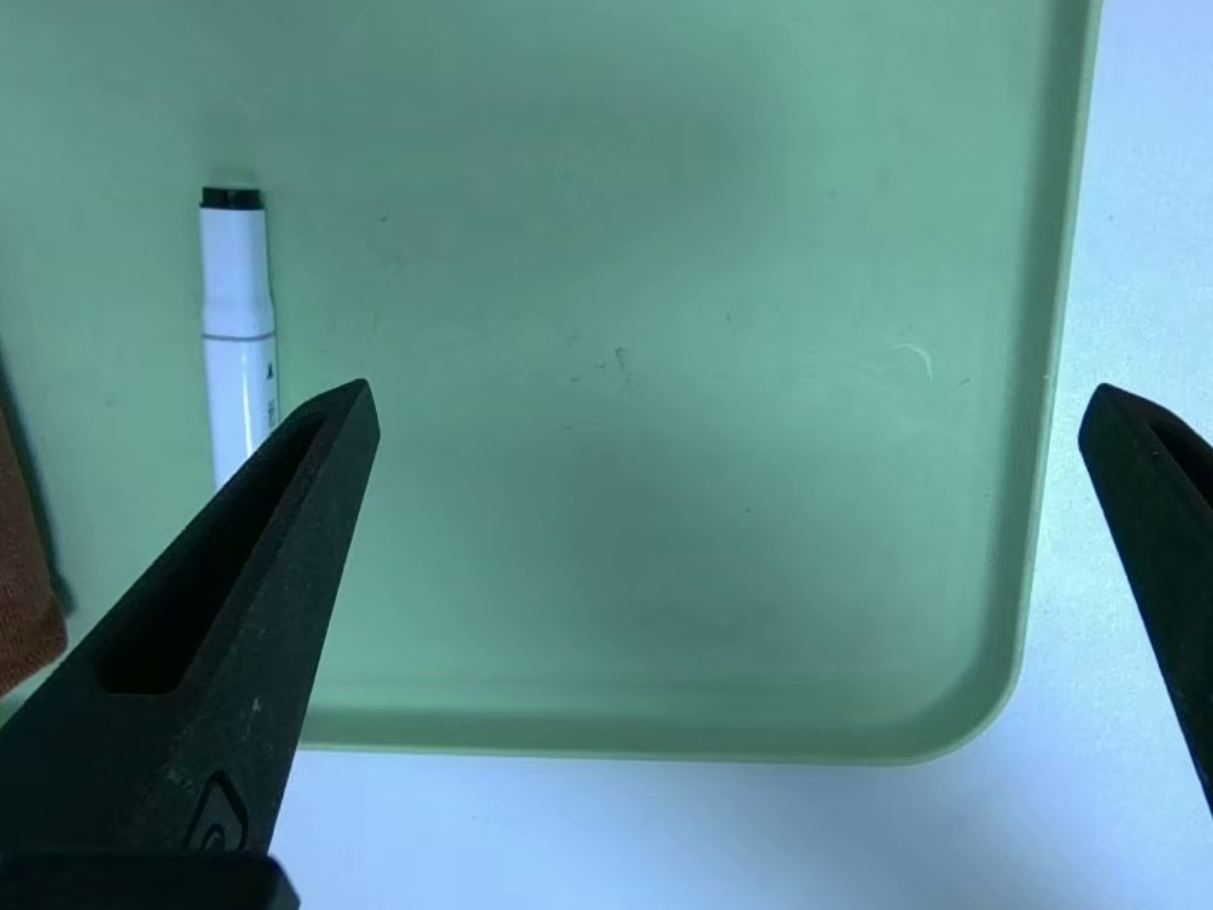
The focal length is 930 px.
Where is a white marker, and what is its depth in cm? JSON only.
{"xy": [237, 298], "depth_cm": 23.1}
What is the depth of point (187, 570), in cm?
8.5
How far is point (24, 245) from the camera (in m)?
0.243
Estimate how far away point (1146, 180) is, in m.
0.226
